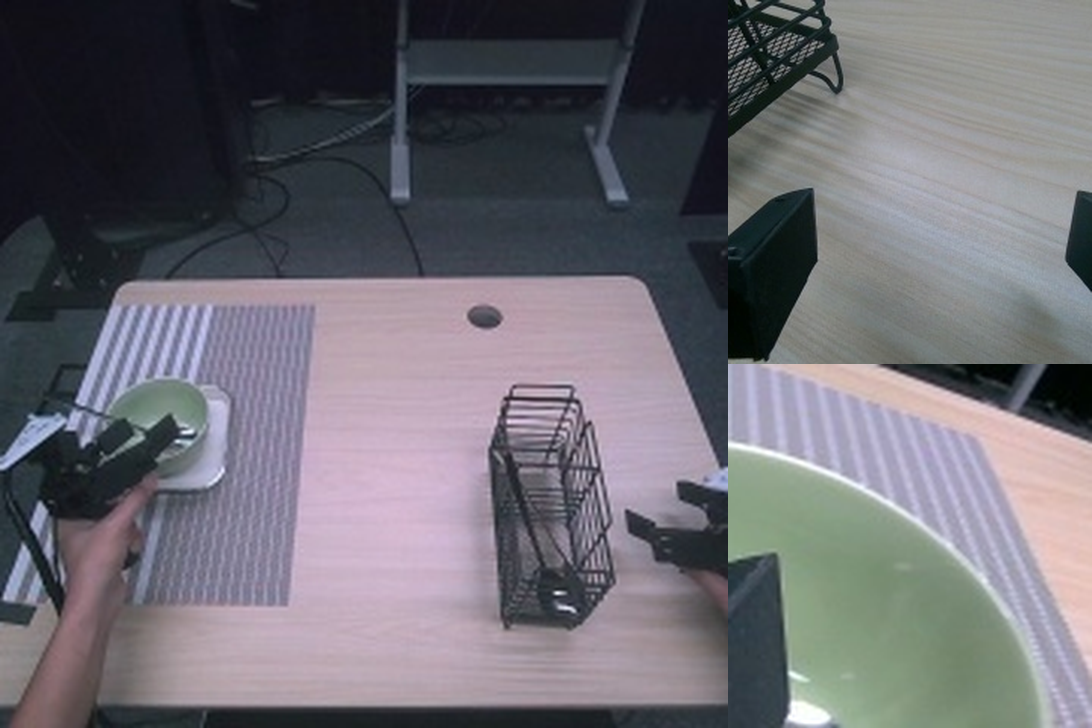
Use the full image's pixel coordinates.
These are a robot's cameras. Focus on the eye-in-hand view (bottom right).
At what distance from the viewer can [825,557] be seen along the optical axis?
7.92 inches

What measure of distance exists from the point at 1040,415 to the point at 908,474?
2.325 metres

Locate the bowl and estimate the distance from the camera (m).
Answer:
[831,583], 0.203 m

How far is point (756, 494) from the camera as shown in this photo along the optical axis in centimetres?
19.2

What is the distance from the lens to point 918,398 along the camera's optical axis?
450mm

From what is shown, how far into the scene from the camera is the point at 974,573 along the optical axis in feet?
0.623

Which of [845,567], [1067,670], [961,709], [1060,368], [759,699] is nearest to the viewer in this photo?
[759,699]

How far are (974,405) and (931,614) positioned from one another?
312mm

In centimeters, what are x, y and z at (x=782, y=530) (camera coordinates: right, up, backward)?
(-3.4, 0.4, -19.8)

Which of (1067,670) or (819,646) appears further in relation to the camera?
(1067,670)

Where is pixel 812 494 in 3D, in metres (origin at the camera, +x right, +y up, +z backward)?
(-0.025, 0.014, -0.196)

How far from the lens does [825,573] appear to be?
0.202 metres

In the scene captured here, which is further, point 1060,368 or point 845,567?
point 1060,368

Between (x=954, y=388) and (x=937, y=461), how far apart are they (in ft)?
6.870

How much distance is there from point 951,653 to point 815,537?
0.159 feet

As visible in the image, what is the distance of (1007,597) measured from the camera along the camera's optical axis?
319mm

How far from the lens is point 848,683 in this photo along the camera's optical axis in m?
0.205

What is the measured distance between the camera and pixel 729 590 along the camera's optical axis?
8.6 cm
